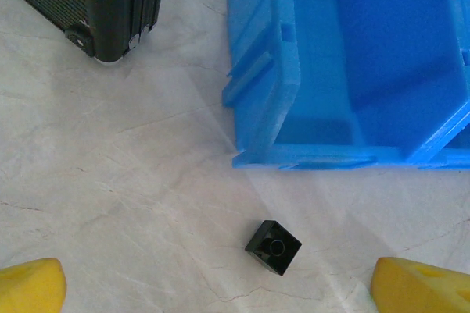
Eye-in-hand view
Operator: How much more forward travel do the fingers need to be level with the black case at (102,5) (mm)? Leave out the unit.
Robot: 124
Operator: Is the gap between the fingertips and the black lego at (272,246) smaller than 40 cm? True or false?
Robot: True.
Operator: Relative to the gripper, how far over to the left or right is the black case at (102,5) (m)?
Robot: left by 0.064
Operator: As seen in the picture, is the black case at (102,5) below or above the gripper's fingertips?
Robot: Above.
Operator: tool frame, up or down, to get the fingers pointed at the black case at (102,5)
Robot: up
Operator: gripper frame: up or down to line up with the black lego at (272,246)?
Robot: down
